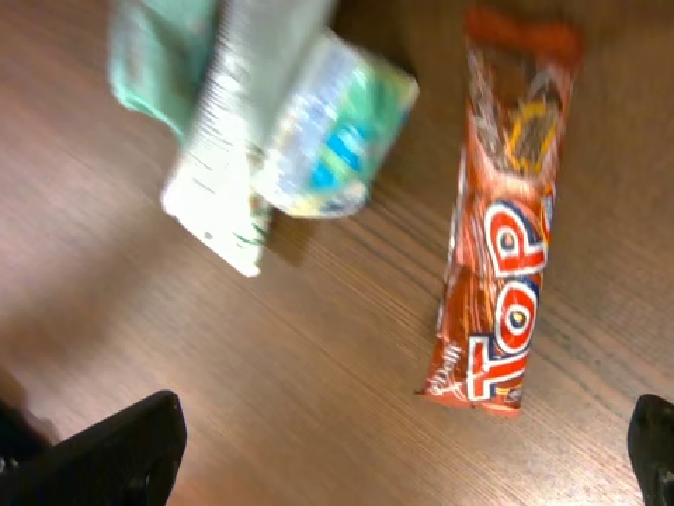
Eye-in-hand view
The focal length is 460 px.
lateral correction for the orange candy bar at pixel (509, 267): 4.4 cm to the right
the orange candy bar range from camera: 19.5 cm
